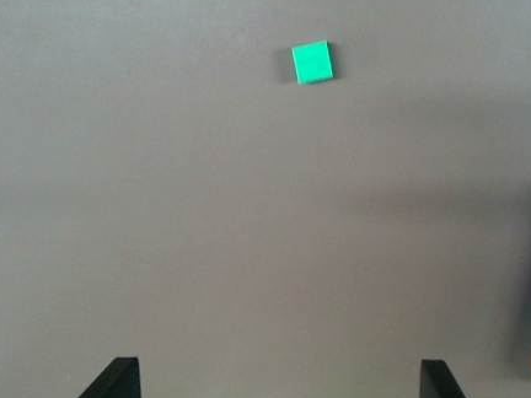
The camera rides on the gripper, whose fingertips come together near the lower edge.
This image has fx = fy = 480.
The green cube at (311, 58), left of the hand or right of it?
right
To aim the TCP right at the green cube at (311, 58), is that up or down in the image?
up
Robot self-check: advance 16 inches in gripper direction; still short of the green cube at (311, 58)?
no
